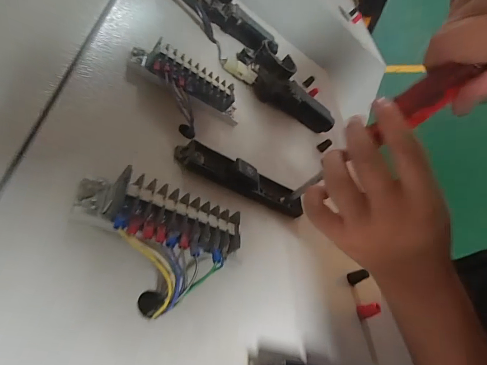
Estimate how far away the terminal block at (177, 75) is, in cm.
30.9
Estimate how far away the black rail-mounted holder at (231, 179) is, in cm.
29.3
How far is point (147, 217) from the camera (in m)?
0.187
